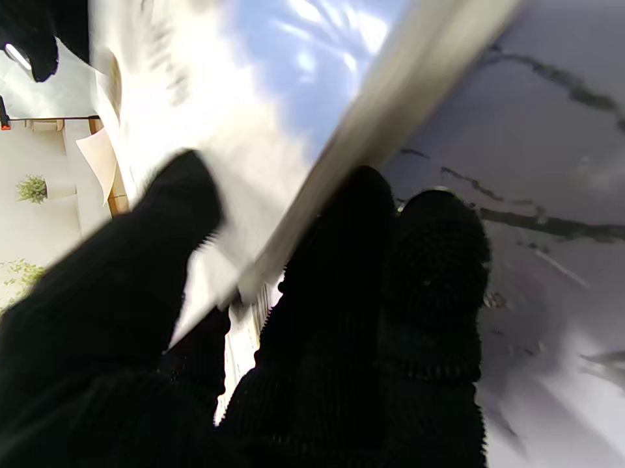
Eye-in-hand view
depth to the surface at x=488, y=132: 3 inches
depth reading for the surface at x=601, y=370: 3 inches
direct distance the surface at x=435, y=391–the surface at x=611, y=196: 2 inches
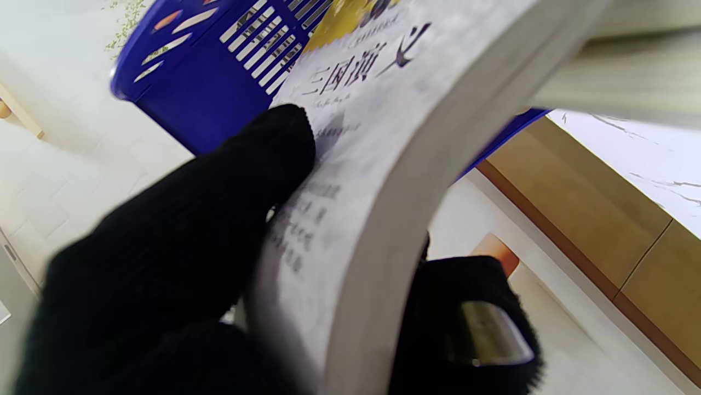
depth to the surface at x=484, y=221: 20 inches
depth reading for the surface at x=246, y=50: 9 inches
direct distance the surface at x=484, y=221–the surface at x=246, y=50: 17 inches
